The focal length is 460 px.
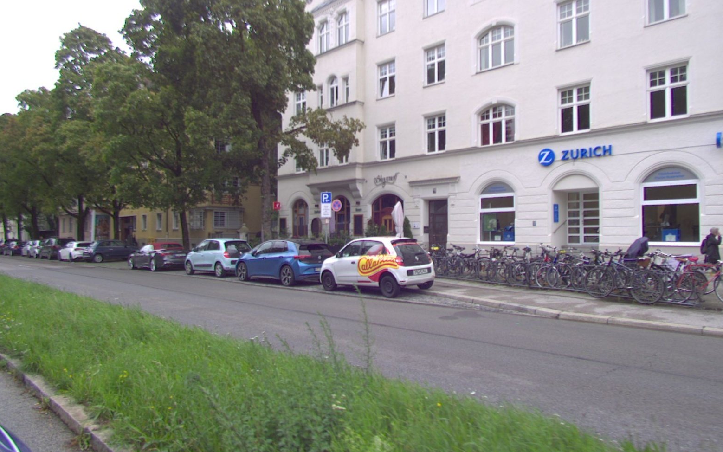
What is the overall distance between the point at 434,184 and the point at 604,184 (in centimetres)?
806

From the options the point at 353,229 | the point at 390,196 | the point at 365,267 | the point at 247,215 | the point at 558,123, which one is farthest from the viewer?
the point at 247,215

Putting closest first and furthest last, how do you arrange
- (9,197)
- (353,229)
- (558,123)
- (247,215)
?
1. (558,123)
2. (353,229)
3. (247,215)
4. (9,197)

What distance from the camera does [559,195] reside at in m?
19.5

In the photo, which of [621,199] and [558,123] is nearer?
[621,199]

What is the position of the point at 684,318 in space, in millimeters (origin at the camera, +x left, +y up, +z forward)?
(-5740, -1599, 7943)

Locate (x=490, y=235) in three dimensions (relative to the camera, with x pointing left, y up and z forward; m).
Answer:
(-6.08, -0.42, 21.43)

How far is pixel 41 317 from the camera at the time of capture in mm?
6832

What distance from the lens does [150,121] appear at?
24.3 m

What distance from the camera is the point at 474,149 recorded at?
21432mm

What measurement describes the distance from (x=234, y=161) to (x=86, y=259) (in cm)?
1645

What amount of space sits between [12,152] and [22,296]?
39.1m

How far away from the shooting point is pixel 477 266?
14200 mm

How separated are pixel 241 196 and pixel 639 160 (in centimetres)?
3307

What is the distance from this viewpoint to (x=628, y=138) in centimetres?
1693

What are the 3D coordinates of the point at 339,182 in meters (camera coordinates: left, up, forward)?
(1.27, 2.50, 27.52)

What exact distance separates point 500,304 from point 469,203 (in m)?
11.9

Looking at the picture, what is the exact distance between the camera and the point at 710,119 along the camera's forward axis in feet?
49.6

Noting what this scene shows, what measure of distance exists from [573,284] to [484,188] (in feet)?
35.1

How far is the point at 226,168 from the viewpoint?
2237 cm

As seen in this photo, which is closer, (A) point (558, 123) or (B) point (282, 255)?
(B) point (282, 255)

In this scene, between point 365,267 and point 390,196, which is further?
point 390,196

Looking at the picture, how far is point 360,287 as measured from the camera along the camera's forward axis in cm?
1292
